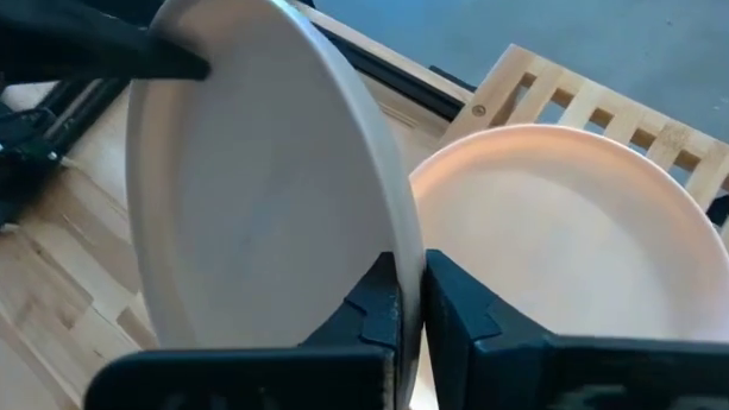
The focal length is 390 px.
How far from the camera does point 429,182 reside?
23.9 cm

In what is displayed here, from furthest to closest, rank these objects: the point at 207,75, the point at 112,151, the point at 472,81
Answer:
the point at 472,81
the point at 112,151
the point at 207,75

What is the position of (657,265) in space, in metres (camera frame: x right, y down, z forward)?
(0.164, 0.034, 0.210)

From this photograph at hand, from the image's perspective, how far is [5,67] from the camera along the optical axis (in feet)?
0.452

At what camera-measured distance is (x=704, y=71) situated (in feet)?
4.007

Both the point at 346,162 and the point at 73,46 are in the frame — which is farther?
the point at 73,46

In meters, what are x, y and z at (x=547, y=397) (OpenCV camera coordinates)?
(0.020, 0.021, 0.040)

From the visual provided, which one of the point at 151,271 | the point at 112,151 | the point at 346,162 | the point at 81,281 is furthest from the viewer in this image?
the point at 112,151

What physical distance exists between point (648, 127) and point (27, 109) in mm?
693

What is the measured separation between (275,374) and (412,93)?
1.445ft

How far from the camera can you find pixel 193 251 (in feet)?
0.630

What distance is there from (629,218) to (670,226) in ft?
0.063

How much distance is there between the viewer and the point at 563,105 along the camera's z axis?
0.247m

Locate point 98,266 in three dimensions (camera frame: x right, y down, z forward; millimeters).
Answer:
(-321, 75, 469)

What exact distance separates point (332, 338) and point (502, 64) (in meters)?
0.254

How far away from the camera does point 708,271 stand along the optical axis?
0.194 meters

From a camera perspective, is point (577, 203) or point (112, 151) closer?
point (577, 203)

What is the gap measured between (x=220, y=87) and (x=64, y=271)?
0.458 meters

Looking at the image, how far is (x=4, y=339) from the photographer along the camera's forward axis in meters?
0.464

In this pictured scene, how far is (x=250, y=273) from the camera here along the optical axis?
6.64 inches

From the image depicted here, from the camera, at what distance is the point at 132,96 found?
0.182 metres

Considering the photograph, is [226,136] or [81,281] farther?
[81,281]

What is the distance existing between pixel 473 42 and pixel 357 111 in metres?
1.493
